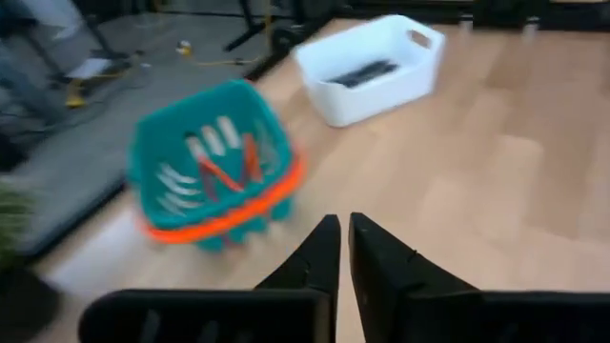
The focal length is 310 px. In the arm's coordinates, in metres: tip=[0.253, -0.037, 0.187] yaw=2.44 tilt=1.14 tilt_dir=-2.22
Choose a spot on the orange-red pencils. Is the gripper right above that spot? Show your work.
Orange-red pencils: pixel (223, 174)
Where the gripper would land: below the image
Offset right in the image ~ -0.156 m
Offset up in the image ~ 0.245 m
Image right, in the arm's axes = (cos(yaw), sin(yaw)) = (cos(2.44), sin(2.44)) = (-0.764, 0.645)
Image up, in the arm's axes = (-sin(yaw), cos(yaw)) = (-0.645, -0.764)
Move = offset right * image right + offset up * image up = -0.156 * (-0.764, 0.645) + 0.245 * (-0.645, -0.764) = (-0.039, -0.288) m
Goal = tip + move = (0.253, -0.037) + (-0.039, -0.288) = (0.214, -0.325) m
Distance to move = sqrt((-0.039)**2 + (-0.288)**2) = 0.291 m
Lined up (within 0.02 m)? 0.291 >= 0.02, so no
